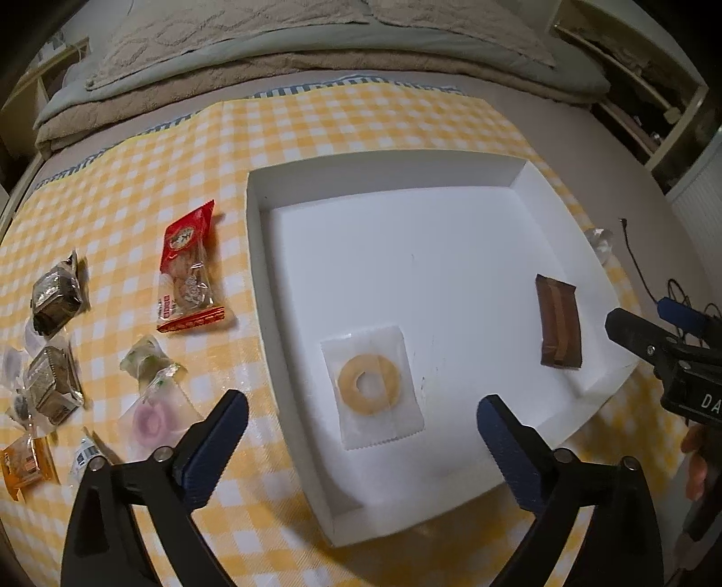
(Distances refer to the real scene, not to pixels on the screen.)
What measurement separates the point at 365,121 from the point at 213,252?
0.241 meters

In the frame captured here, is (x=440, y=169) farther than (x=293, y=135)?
No

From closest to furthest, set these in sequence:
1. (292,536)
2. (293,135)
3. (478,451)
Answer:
(292,536) < (478,451) < (293,135)

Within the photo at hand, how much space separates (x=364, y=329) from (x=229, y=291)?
0.332ft

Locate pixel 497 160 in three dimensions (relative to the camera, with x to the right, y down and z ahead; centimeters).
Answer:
(13.7, -15.2, 23.3)

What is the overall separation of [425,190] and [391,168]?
47 mm

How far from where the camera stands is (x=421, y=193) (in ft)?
0.814

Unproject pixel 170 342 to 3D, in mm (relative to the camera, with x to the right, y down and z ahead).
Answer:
(-136, 21, 174)

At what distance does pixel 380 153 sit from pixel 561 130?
1.886 ft

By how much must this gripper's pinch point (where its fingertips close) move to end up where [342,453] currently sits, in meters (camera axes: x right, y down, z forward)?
(-0.010, 0.049, 0.029)

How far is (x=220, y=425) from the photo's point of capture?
0.082m

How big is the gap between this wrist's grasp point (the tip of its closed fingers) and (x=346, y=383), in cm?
4.8

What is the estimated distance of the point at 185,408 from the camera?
6.20 inches

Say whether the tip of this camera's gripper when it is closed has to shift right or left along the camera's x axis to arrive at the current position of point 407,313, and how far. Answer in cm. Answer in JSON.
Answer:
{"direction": "right", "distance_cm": 3.3}

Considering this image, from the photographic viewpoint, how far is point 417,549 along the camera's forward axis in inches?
5.32

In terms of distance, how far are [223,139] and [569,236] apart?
15.39 inches

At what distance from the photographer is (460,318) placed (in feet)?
0.664

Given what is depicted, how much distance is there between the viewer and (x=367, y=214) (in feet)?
0.761

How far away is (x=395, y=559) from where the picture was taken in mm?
131

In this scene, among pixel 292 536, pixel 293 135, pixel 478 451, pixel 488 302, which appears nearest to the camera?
pixel 292 536

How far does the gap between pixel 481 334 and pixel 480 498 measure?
11.8cm

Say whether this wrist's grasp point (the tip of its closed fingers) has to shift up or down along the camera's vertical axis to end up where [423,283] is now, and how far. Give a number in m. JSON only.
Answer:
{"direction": "up", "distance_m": 0.057}

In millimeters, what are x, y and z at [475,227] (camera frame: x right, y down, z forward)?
(106, -78, 240)

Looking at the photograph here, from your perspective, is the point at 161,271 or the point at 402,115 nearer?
the point at 161,271

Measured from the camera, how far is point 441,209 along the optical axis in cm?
24.4

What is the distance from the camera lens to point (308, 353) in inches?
7.19
